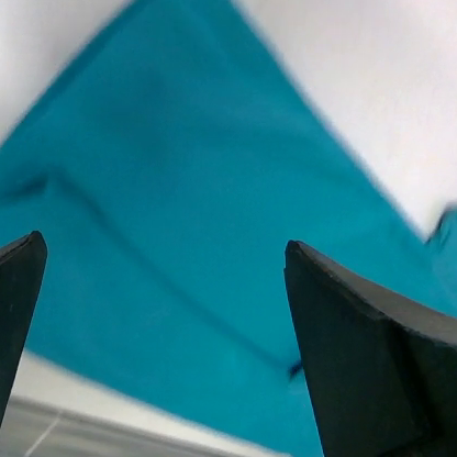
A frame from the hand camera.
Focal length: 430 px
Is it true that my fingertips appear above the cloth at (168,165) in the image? no
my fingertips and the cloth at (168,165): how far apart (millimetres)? 169
